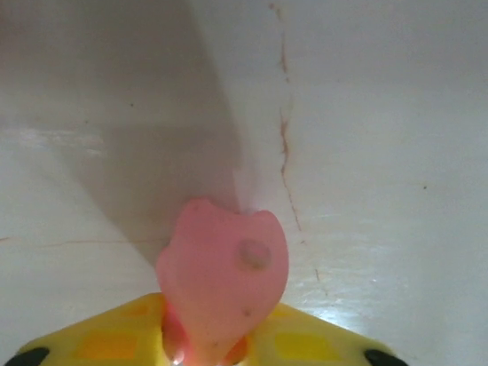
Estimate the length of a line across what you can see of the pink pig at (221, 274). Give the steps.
Actual size ≈ 3.9 cm
Opposite edges: (177, 363), (252, 212)
Size in the image = √((252 - 177)² + (363 - 212)²) = 169 px
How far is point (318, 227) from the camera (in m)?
0.09
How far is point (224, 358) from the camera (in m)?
0.08
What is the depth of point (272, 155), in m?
0.08
